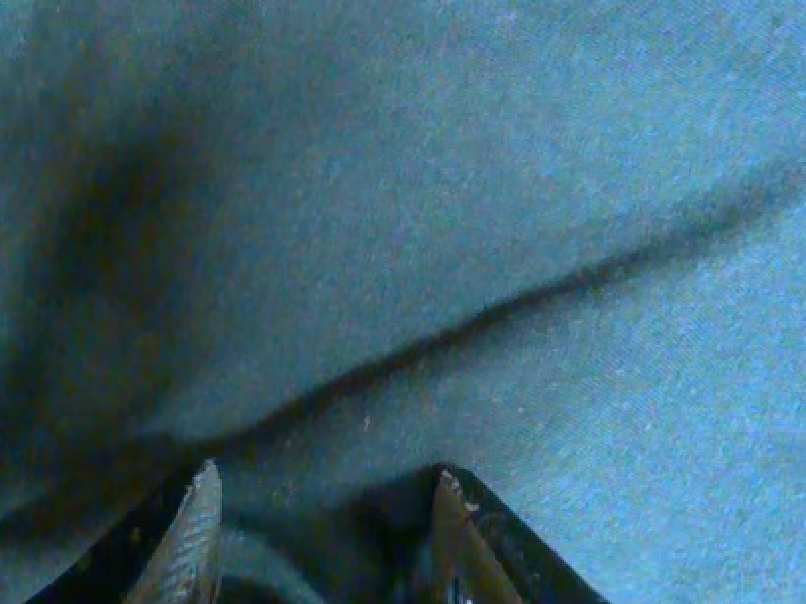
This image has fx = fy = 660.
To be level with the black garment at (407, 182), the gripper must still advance 30 millimeters.
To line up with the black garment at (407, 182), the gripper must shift right.
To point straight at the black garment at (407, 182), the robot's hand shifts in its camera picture up.
